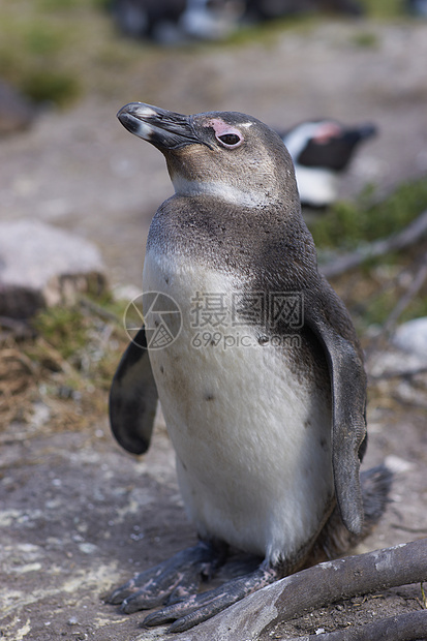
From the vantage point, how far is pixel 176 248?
2035mm

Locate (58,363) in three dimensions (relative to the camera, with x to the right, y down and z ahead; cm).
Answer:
(-89, 25, 391)

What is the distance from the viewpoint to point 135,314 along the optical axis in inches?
174

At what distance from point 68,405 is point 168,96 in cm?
687

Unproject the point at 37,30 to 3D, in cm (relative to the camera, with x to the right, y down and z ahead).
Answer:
(-293, -483, 1132)

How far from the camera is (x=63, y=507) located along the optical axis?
2902 millimetres

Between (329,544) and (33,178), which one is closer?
(329,544)

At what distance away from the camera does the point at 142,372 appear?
8.61ft

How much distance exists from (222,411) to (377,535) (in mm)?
1119

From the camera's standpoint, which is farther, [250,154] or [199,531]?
[199,531]

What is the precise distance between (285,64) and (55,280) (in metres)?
7.16

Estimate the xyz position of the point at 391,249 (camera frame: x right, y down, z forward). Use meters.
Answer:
(1.44, -0.57, 5.51)

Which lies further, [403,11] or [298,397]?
[403,11]

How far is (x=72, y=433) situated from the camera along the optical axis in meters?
3.54

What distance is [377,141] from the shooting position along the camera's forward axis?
8094 millimetres

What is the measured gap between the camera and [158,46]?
37.0 feet

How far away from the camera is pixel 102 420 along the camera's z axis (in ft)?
12.0

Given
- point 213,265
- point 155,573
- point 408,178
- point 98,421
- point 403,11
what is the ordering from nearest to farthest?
point 213,265 → point 155,573 → point 98,421 → point 408,178 → point 403,11

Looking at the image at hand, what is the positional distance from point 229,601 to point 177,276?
1.02 m

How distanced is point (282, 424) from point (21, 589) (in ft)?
3.47

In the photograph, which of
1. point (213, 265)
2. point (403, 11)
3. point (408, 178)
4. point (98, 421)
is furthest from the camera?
point (403, 11)

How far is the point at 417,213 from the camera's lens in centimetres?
605

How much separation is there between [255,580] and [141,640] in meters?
0.41
